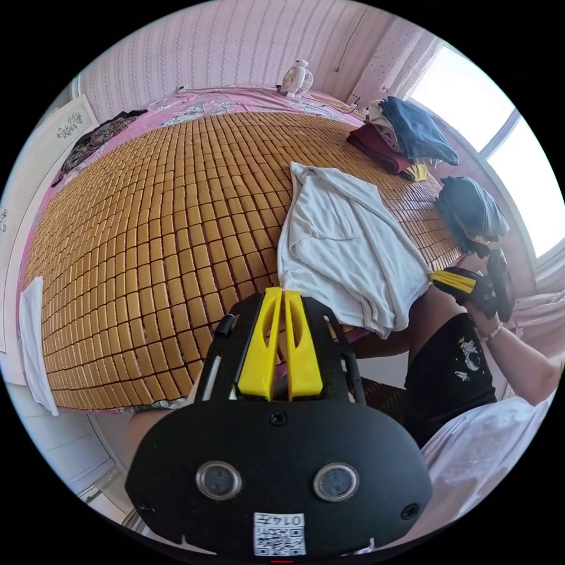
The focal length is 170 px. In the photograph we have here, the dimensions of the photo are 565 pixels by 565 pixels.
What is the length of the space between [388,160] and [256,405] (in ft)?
2.587

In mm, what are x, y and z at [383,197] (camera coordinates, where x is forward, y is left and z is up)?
(418, -311, 280)

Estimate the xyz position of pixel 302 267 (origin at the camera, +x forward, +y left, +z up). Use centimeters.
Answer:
(28.2, -3.3, 3.4)

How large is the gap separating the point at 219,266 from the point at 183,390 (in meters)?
0.204

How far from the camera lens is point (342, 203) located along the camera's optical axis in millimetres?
346

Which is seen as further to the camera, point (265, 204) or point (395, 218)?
point (395, 218)

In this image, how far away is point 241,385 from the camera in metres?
0.061

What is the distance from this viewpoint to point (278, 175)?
14.10 inches

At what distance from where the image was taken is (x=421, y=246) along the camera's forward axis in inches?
15.21

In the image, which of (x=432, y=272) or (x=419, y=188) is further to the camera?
(x=419, y=188)

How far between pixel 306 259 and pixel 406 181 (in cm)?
70.3

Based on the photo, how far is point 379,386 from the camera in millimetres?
432

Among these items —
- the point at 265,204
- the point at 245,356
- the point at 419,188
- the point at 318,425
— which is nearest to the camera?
the point at 318,425

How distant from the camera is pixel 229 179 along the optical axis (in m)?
0.328

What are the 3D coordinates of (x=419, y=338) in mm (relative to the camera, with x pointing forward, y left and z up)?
(361, -384, -143)

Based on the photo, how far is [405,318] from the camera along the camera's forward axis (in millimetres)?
287

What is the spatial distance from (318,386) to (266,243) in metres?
0.261

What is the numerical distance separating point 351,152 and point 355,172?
0.176 metres

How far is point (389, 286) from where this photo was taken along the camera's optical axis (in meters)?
0.303

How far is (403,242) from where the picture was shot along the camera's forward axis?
0.356m

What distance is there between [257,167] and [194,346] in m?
0.425

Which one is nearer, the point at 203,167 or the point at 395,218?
the point at 203,167

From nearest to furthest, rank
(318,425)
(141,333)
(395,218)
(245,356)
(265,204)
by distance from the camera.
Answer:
(318,425)
(245,356)
(141,333)
(265,204)
(395,218)
